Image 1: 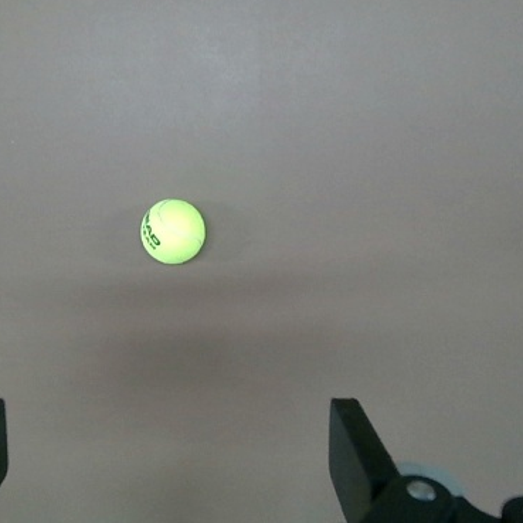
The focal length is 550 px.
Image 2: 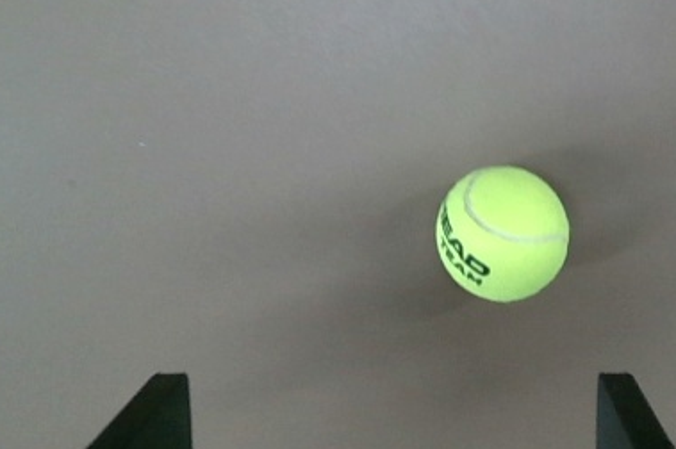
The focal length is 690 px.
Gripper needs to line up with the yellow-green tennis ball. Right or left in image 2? right
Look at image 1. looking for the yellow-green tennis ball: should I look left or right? left
